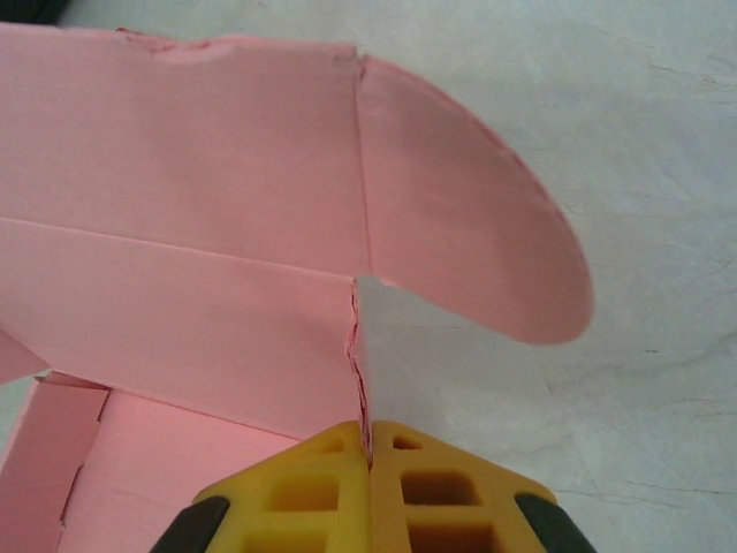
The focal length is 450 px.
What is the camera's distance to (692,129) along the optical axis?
9.55 inches

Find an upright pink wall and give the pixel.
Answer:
(207, 230)

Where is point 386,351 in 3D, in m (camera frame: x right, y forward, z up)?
(0.011, 0.220, -0.036)

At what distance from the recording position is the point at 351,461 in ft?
0.240

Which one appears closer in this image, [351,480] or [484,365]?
[351,480]

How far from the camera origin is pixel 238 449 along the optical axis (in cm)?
20.0

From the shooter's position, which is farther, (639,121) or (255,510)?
(639,121)

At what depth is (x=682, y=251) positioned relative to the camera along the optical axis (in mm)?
219

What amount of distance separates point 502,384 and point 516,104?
162 millimetres

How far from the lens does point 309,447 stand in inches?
3.10

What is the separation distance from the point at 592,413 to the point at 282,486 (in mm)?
173

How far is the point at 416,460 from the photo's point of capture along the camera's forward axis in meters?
0.073

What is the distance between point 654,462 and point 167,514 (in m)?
0.213

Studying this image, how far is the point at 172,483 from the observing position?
0.663 feet

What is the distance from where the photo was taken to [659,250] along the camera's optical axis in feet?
0.724

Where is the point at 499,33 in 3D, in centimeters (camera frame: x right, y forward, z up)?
(8.6, 28.4, 15.4)

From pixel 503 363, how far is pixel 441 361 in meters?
0.029

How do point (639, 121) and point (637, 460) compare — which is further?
point (639, 121)
